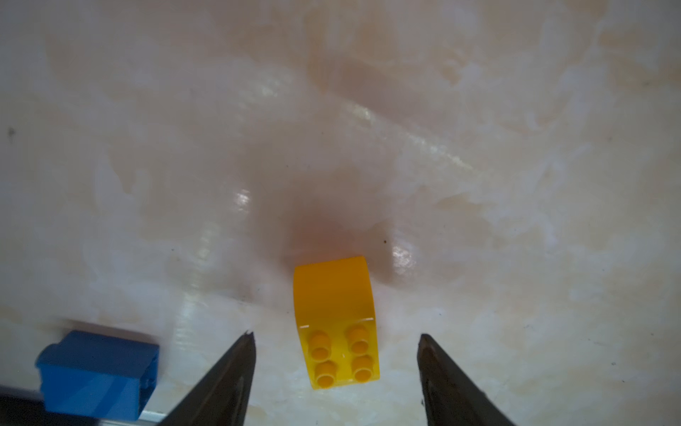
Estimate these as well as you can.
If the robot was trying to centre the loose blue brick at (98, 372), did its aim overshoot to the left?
No
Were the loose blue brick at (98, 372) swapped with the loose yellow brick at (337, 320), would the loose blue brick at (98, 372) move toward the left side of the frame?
No
